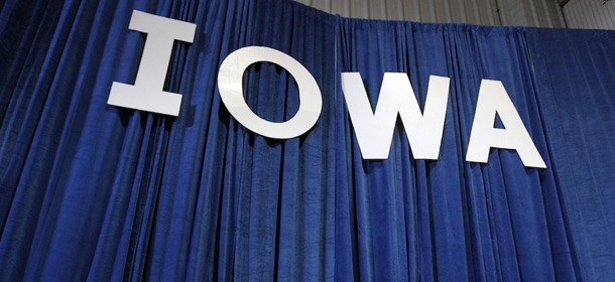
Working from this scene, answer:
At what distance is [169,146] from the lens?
1727mm

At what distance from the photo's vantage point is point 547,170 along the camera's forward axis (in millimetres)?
2178

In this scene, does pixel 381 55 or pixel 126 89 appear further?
pixel 381 55

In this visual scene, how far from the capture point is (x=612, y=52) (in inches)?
101

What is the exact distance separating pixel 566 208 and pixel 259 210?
5.09 feet

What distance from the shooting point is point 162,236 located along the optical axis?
5.14 ft

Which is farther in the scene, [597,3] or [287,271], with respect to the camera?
[597,3]

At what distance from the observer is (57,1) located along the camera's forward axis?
1806 mm

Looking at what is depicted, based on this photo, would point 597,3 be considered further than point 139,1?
Yes

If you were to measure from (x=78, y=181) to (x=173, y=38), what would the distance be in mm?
767

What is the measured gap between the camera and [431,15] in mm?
2865

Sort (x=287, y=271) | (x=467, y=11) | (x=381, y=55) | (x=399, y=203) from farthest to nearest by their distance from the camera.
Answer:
(x=467, y=11) → (x=381, y=55) → (x=399, y=203) → (x=287, y=271)

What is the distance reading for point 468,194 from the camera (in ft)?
6.75

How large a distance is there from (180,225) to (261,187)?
37 cm

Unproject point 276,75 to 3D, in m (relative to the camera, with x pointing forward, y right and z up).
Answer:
(2.07, -0.15, 0.33)

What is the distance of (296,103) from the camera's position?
2041mm

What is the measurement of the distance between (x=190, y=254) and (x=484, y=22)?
2.54 meters

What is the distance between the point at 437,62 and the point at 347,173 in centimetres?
91

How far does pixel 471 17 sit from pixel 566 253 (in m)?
1.73

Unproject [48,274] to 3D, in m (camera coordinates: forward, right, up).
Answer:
(1.37, -0.85, -0.44)

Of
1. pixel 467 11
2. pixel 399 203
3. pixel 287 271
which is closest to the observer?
pixel 287 271

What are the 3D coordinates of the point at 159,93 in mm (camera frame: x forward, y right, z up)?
(1761, -626, 203)

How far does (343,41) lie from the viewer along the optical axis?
7.73 feet
